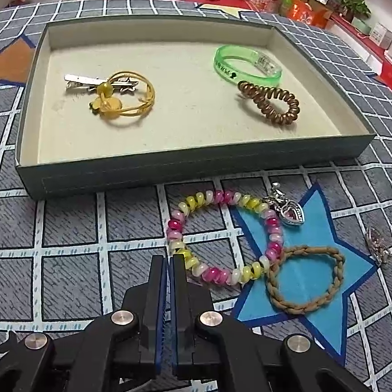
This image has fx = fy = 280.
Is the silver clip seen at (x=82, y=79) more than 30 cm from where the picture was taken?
No.
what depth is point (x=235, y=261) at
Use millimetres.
Roughly 163 mm.
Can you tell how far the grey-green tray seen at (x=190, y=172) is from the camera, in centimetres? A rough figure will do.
It's 18 cm away.
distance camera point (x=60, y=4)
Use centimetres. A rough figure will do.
I'd estimate 34 cm.
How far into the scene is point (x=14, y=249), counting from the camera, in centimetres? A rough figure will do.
Somewhere near 14 cm.
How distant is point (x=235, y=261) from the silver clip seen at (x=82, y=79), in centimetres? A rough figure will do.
Somewhere around 19 cm.
